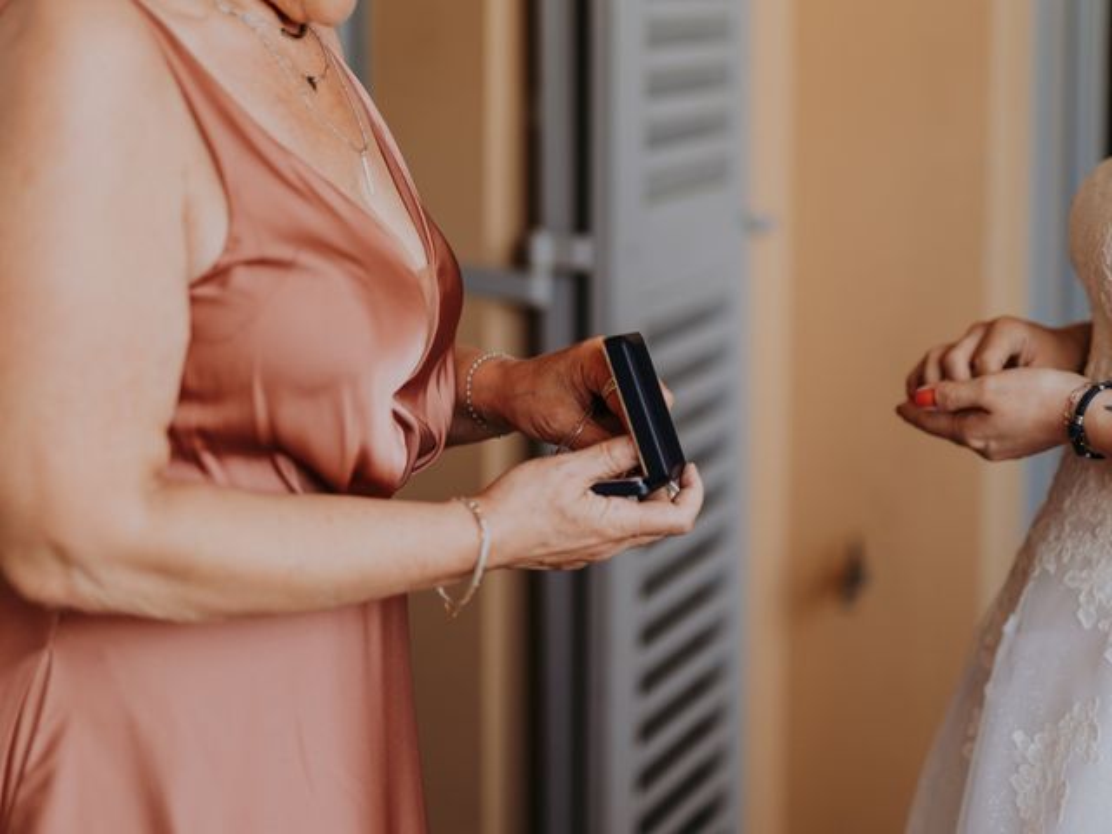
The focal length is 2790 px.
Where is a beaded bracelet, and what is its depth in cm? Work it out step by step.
Location: (478, 563)
Edges: (457, 615), (478, 503)
Apparent size = √((478 - 457)² + (615 - 503)²) = 114 px
Real size ≈ 7.5 cm
Distance from the camera = focal length · real size / apparent size = 2790 · 7.5 / 114 = 183.6 cm
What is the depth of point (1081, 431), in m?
2.04
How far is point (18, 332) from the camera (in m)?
1.56
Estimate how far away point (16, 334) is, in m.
1.56
